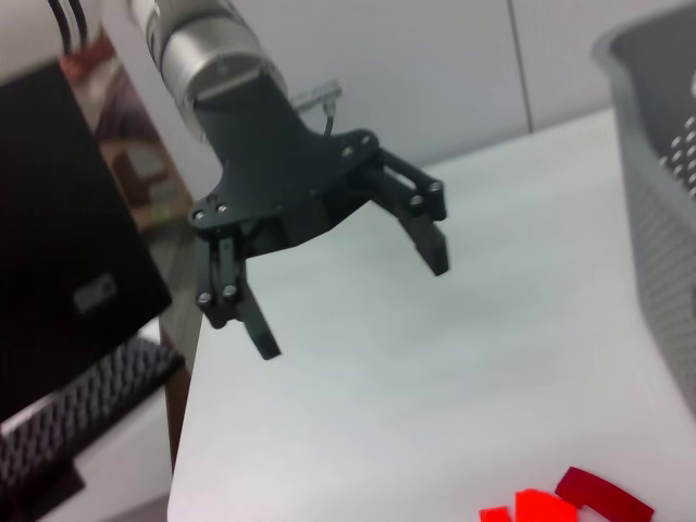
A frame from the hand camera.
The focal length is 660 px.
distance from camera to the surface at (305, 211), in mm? 321
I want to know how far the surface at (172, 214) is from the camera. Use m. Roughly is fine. 2.65
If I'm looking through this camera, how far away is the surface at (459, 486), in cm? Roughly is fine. 40
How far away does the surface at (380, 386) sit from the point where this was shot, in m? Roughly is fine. 0.49
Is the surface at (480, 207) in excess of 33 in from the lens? No
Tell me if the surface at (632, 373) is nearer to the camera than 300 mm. No
